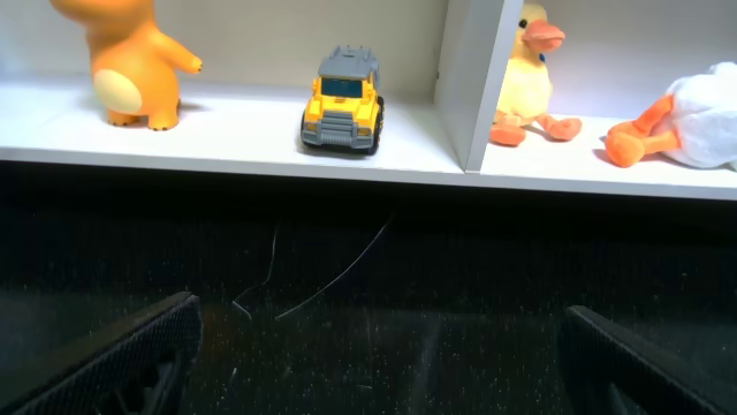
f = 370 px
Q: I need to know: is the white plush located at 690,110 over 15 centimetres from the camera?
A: yep
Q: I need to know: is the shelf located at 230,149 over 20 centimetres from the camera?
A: yep
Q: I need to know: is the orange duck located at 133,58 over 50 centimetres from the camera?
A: nope
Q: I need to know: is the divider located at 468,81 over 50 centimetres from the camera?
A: nope
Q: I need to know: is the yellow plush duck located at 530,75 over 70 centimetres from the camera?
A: nope
